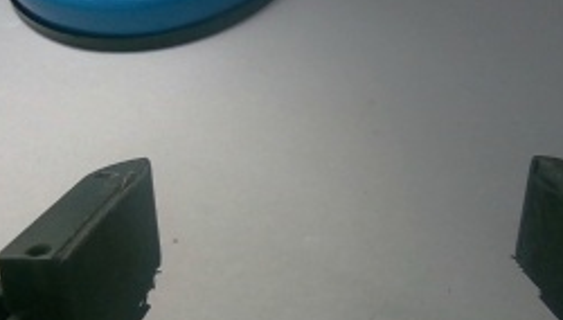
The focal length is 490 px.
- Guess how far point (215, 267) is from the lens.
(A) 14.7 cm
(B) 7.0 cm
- (A) 14.7 cm
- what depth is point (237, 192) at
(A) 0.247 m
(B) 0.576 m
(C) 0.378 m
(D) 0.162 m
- (D) 0.162 m
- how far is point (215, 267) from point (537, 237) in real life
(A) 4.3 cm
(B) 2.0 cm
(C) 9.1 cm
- (C) 9.1 cm
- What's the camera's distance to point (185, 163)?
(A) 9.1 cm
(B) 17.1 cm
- (B) 17.1 cm
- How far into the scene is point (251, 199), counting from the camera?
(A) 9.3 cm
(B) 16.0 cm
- (B) 16.0 cm
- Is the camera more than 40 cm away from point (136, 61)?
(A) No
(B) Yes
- (A) No
